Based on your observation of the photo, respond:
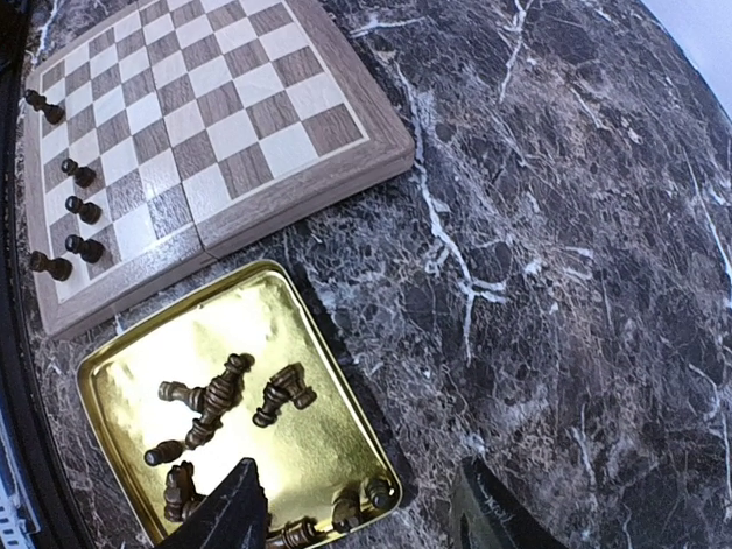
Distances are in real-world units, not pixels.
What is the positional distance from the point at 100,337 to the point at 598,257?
0.363 m

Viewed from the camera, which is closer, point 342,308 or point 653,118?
point 342,308

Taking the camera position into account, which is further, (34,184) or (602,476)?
(34,184)

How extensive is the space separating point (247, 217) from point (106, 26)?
0.277 meters

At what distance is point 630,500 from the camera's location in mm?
216

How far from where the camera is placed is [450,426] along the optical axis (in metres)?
0.232

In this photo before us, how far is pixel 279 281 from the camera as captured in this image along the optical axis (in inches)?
9.78

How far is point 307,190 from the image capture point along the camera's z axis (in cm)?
23.0

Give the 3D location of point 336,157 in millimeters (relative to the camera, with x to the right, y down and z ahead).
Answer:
(-18, -70, 233)

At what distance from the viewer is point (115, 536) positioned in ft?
0.690

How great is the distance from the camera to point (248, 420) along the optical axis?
230 mm

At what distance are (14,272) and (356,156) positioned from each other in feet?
1.008

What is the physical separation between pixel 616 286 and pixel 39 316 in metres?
0.443

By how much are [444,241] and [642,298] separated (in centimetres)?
15.9

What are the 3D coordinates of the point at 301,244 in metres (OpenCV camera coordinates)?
(-0.042, -0.020, 0.256)

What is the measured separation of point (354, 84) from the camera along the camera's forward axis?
243 millimetres

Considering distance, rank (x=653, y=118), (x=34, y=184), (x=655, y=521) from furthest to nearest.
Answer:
1. (x=653, y=118)
2. (x=34, y=184)
3. (x=655, y=521)

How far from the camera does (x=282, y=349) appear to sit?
24.0 cm

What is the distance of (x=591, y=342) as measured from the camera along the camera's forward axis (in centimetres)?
24.1

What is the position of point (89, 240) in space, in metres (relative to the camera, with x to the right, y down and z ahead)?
(-0.183, -0.023, 0.220)

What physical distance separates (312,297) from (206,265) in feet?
0.245

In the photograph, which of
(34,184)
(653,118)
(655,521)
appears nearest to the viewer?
(655,521)
